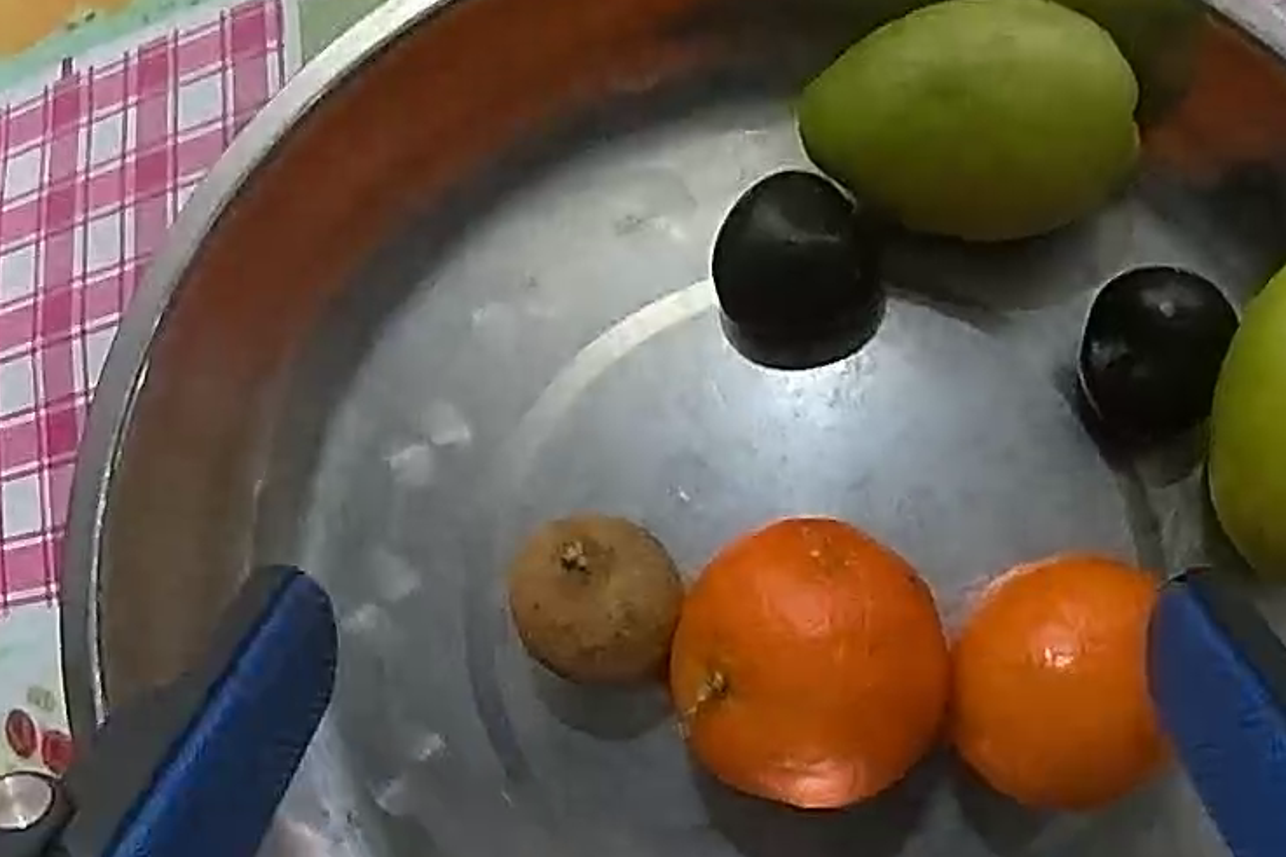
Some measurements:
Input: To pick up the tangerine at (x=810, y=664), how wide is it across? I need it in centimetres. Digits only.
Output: 4
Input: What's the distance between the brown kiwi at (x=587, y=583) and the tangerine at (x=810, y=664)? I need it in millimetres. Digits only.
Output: 37
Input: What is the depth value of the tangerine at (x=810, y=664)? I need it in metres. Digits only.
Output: 0.13
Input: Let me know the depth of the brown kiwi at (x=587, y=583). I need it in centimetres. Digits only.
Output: 15
